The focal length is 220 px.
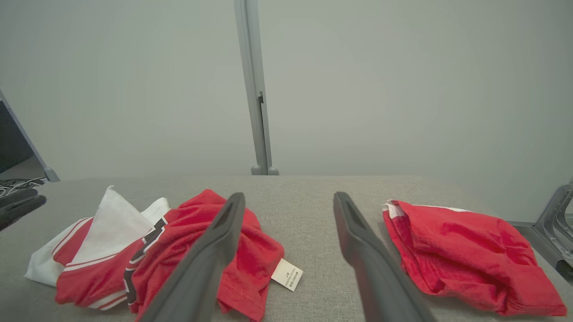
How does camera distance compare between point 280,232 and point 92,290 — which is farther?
point 280,232

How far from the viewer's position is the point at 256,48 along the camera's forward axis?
63.1cm

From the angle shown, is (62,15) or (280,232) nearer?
(280,232)

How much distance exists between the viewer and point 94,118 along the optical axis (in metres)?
0.820

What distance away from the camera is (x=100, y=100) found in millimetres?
781

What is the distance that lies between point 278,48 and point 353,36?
0.678 feet

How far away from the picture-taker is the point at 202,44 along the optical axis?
0.650 metres

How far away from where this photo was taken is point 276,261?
0.258 m

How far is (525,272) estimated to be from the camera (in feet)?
0.744

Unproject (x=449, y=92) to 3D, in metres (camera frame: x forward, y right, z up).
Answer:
(0.610, 0.464, 0.243)

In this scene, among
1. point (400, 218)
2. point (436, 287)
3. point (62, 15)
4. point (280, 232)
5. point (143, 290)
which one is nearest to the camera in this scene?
point (143, 290)

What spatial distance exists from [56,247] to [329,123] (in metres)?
0.670

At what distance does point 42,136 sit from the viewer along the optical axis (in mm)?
893

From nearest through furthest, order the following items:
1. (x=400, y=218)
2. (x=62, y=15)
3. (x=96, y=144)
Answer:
(x=400, y=218)
(x=62, y=15)
(x=96, y=144)

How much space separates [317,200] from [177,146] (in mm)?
658

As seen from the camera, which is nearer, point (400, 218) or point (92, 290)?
point (92, 290)

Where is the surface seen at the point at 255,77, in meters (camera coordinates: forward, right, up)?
(0.677, -0.091, 0.310)

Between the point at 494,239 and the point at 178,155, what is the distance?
91.6cm

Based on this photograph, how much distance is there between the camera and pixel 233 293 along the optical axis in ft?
0.688

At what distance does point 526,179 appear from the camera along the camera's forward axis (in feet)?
2.272

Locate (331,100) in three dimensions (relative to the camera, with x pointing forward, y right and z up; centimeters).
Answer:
(67.2, 14.0, 23.7)

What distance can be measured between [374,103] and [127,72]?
803mm

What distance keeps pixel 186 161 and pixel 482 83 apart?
99.2cm
